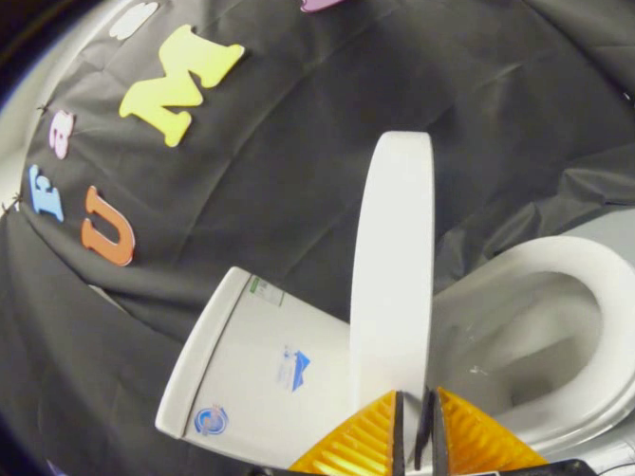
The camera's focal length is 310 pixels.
Could you tell me how far apart the tank located at x=253, y=367 and the spot at x=379, y=97 really are (m)? Round it. Digits only. (Use none if it's out of view.) 0.83
